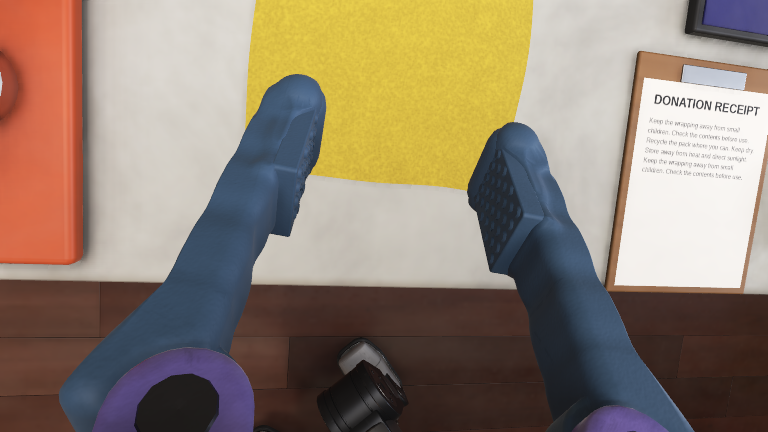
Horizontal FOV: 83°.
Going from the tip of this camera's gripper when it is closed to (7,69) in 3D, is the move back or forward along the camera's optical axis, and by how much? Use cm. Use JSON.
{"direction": "forward", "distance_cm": 14.3}

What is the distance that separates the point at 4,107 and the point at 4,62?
2.8 centimetres

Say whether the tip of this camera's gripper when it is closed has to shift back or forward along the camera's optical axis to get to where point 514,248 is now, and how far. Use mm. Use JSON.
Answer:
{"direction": "back", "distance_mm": 24}

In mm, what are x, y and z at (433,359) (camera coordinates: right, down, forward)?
(137, 396, 1207)

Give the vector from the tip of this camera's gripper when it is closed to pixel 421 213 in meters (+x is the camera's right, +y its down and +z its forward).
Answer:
(0.026, 0.020, 0.237)

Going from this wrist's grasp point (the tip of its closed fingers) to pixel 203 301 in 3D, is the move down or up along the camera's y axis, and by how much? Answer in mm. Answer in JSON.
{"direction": "down", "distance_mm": 35}

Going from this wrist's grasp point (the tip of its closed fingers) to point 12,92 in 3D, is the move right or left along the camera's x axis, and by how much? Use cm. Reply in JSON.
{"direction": "left", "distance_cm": 24.4}

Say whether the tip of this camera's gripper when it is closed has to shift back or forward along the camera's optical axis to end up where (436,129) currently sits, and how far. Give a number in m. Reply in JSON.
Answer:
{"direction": "forward", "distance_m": 0.229}

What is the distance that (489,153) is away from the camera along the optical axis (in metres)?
0.128

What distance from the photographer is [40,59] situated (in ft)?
0.939

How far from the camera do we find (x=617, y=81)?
0.390 meters

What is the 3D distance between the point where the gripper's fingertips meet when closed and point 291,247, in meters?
0.239

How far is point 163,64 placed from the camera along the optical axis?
31.8 cm

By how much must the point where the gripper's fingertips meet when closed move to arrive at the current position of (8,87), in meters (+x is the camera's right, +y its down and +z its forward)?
(-0.243, -0.059, 0.142)

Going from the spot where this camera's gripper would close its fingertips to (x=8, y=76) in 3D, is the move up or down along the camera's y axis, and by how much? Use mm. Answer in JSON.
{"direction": "up", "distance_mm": 66}

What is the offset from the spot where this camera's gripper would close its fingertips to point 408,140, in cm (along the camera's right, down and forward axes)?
(1.5, -4.0, 22.5)

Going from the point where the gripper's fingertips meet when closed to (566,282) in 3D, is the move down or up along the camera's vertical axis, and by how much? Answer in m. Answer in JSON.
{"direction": "down", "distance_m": 0.036}

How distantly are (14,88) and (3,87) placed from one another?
0.011 meters

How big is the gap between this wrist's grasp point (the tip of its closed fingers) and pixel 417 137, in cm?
23.2
